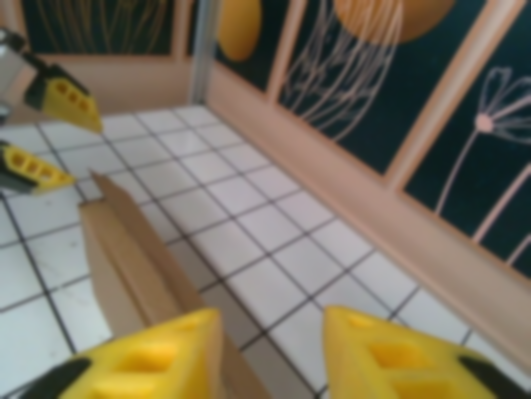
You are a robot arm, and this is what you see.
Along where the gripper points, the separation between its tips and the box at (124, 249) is 177 millimetres.
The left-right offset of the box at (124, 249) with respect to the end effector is 130 millimetres to the left.
